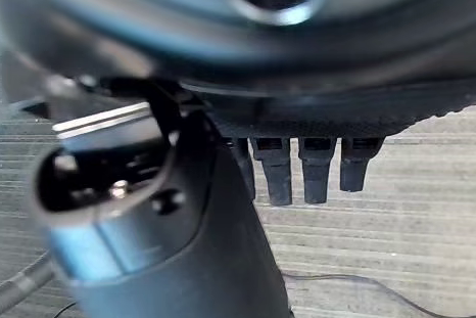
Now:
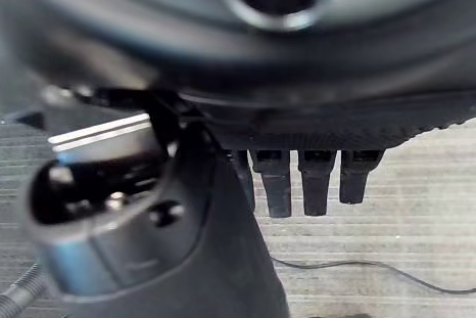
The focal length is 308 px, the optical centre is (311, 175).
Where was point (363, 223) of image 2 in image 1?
[359, 237]
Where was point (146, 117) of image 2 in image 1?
moved
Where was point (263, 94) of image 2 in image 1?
on the gripper
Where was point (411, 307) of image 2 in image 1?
out of view
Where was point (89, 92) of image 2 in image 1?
moved
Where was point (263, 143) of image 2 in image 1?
on the gripper
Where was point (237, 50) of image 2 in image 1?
moved
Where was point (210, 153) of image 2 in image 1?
on the gripper
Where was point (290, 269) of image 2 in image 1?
hidden
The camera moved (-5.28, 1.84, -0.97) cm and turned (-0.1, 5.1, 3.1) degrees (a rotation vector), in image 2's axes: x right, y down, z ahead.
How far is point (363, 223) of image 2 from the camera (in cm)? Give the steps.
In image 1: (359, 237)
Lens distortion: small
Corrected for the turn = (359, 237) rotated by (0.1, -5.1, -3.1) degrees = (334, 234)
Parallax in x = 334 - 363 = -29 px
Pixels from centre = 334 - 311 = 23 px
Depth = (focal length * move right - pixels from centre * move ahead) / parallax = (308 * (-5.28) - 23 * (-0.97)) / (-29) = (-1626.24 - (-22.31)) / (-29) = -1603.93 / (-29) = 55.3 cm
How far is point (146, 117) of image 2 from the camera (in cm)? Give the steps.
In image 1: it moved, so can't triangulate
Estimated depth ~ 5.2 cm
